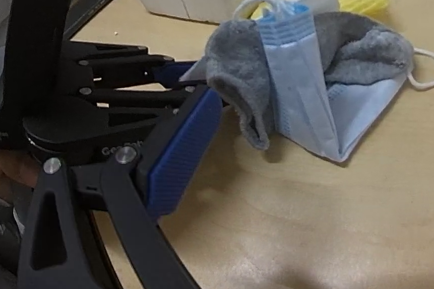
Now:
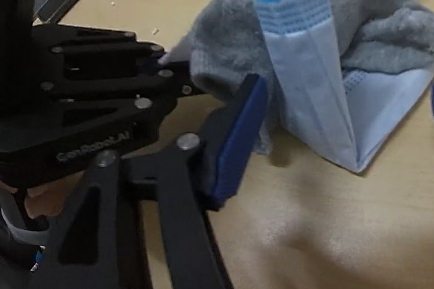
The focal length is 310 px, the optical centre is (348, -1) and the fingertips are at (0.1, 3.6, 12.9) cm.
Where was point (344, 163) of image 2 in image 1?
[328, 154]
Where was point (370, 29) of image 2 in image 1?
[347, 49]
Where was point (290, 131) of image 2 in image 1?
[283, 131]
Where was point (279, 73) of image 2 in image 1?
[275, 77]
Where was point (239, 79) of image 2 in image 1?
[242, 84]
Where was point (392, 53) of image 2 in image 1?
[366, 67]
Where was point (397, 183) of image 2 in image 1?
[374, 170]
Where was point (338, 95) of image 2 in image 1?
[322, 95]
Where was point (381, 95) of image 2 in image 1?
[358, 101]
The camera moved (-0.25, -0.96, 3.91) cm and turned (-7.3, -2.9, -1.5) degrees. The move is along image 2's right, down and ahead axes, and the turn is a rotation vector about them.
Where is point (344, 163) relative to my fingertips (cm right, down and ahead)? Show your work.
Same point in image 1: (328, 154)
Lens distortion: large, but it has little effect on this depth
Without the rotation = (328, 154) rotated by (7.3, 2.9, 1.5) degrees = (341, 107)
Shift in y = 107 - 163 = -56 px
Pixels from centre = 107 - (-1) = 108 px
Depth = (focal length * move down - pixels from centre * move ahead) / shift = (310 * (-0.96) - 108 * 3.91) / (-56) = (-297.6 - 422.28) / (-56) = -719.88 / (-56) = 12.9 cm
Right of the camera ≈ -0.2 cm
Down from the camera ≈ 7.6 cm
Offset = (right, down, depth) - fingertips = (-0.2, 7.6, 12.9) - (0.1, 3.6, 12.9) = (-0.3, 4.0, 0.0) cm
If I closed now, would that point be between the fingertips? no
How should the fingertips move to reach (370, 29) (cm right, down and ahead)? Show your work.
Same point in image 1: (347, 49)
Lens distortion: small
Without the rotation = (347, 49) rotated by (7.3, 2.9, 1.5) degrees = (362, 9)
Shift in y = 9 - 29 = -20 px
Pixels from centre = 9 - (-1) = 10 px
Depth = (focal length * move down - pixels from centre * move ahead) / shift = (310 * (-0.96) - 10 * 3.91) / (-20) = (-297.6 - 39.1) / (-20) = -336.7 / (-20) = 16.8 cm
Right of the camera = (x - centre x) * depth / focal length = (370 - 348) * 16.8 / 310 = 1.2 cm
Down from the camera = (y - centre y) * depth / focal length = (29 - (-1)) * 16.8 / 310 = 1.6 cm
Offset = (right, down, depth) - fingertips = (1.2, 1.6, 16.8) - (0.1, 3.6, 12.9) = (1.1, -2.0, 3.9) cm
If I closed now, would that point be between the fingertips? no
